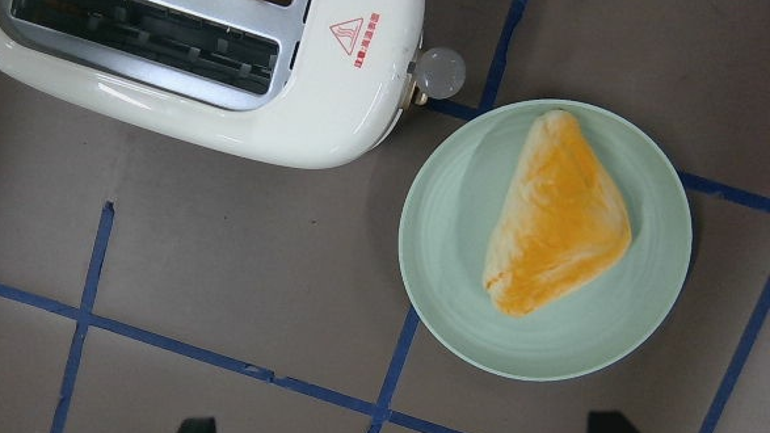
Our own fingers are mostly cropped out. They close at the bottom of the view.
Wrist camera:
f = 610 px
fingertip plane to the toaster near (x=295, y=79) (centimeters): 13
the toaster near (x=295, y=79) alignment move from the tool axis (centimeters; count right and down as positive): [-4, -11]
